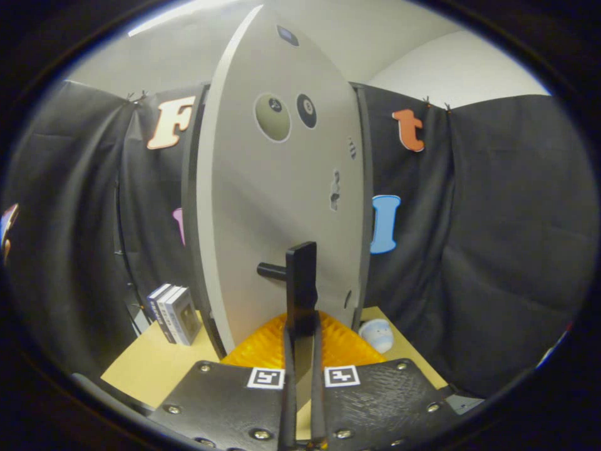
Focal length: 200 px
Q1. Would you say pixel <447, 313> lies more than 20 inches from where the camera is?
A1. yes

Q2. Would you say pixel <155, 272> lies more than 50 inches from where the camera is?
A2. no

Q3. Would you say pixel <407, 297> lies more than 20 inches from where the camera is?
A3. yes

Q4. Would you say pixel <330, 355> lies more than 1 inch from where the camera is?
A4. yes

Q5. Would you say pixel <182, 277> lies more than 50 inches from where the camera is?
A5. no

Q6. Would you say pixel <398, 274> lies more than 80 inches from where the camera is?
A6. no

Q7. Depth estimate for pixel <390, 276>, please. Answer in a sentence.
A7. The camera's distance to pixel <390, 276> comes out to 34.7 inches.

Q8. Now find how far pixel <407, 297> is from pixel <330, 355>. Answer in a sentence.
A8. The segment joining pixel <330, 355> and pixel <407, 297> has a length of 41.2 inches.

